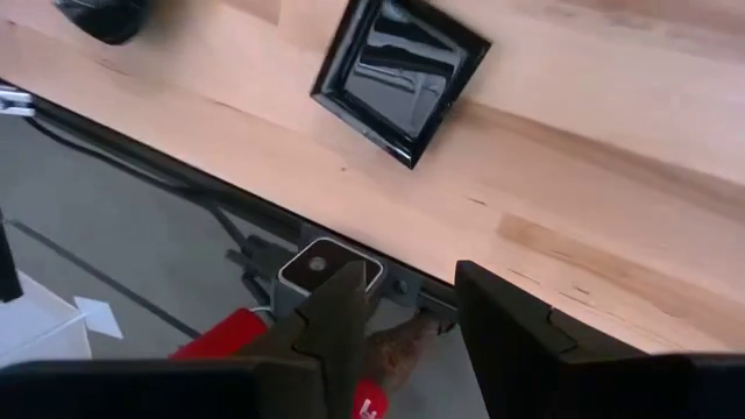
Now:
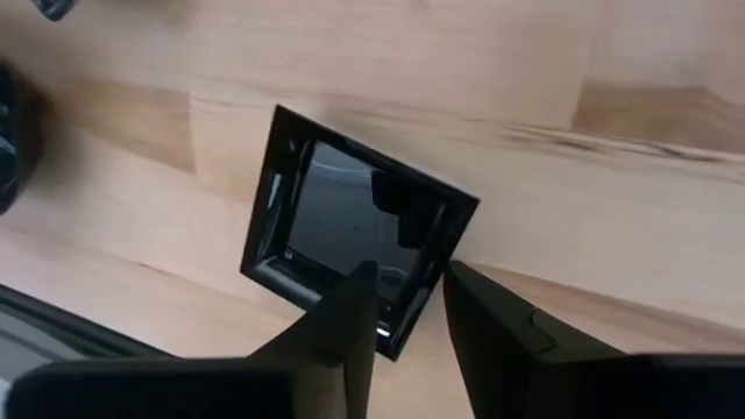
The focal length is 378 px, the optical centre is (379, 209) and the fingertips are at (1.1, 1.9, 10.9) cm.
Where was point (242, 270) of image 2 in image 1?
[311, 95]
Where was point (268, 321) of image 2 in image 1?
[317, 153]
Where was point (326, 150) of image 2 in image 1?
[389, 7]
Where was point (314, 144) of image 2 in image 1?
[383, 2]
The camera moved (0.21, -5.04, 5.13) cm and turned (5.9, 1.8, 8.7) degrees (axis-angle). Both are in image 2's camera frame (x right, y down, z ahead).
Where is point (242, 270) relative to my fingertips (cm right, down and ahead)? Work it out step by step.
Match in image 1: (311, 95)
Lens distortion: small
Corrected for the turn = (311, 95) rotated by (-5.9, -1.8, -8.7) degrees = (287, 148)
Disparity in y = 148 - 270 = -122 px
Pixels from centre = 148 - 209 = -61 px
Depth = (focal length × move down - pixels from centre × move ahead) / disparity = (378 × (-5.04) - (-61) × 5.13) / (-122) = (-1905.12 - (-312.93)) / (-122) = -1592.19 / (-122) = 13.1 cm
Right of the camera = (x - centre x) × depth / focal length = (242 - 379) × 13.1 / 378 = -4.7 cm
Down from the camera = (y - centre y) × depth / focal length = (270 - 209) × 13.1 / 378 = 2.1 cm
Offset = (right, down, depth) - fingertips = (-4.7, 2.1, 13.1) - (1.1, 1.9, 10.9) = (-5.8, 0.2, 2.2) cm
Would the fingertips close on that exact spot? no
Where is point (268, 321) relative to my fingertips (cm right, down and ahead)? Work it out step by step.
Match in image 1: (317, 153)
Lens distortion: small
Corrected for the turn = (317, 153) rotated by (-5.9, -1.8, -8.7) degrees = (301, 203)
Disparity in y = 203 - 321 = -118 px
Pixels from centre = 203 - 209 = -6 px
Depth = (focal length × move down - pixels from centre × move ahead) / disparity = (378 × (-5.04) - (-6) × 5.13) / (-118) = (-1905.12 - (-30.78)) / (-118) = -1874.34 / (-118) = 15.9 cm
Right of the camera = (x - centre x) × depth / focal length = (268 - 379) × 15.9 / 378 = -4.7 cm
Down from the camera = (y - centre y) × depth / focal length = (321 - 209) × 15.9 / 378 = 4.7 cm
Offset = (right, down, depth) - fingertips = (-4.7, 4.7, 15.9) - (1.1, 1.9, 10.9) = (-5.8, 2.8, 5.0) cm
Would the fingertips close on that exact spot? no
